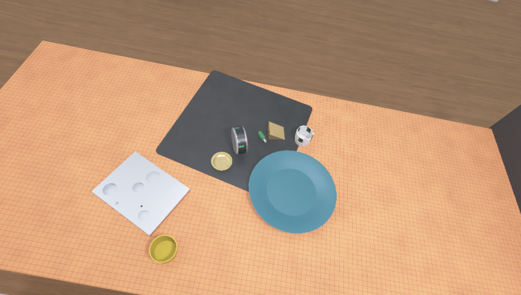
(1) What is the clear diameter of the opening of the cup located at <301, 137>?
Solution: around 0.05m
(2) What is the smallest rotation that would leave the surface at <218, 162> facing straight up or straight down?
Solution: around 1°
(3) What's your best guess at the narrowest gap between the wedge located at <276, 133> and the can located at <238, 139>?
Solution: around 0.09m
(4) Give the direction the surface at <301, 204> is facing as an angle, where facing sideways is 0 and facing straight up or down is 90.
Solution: around 90°
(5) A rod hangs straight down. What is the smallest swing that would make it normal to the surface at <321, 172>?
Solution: around 20°
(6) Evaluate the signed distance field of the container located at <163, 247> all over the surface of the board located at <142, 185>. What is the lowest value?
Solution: around 0.03m
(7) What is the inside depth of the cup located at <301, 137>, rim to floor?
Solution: around 0.04m
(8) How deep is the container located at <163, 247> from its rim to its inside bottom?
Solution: around 0.03m
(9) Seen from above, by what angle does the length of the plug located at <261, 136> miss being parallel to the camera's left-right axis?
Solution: around 61°
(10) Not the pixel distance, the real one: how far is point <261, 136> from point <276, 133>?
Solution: around 0.05m
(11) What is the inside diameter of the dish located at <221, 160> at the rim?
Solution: around 0.06m
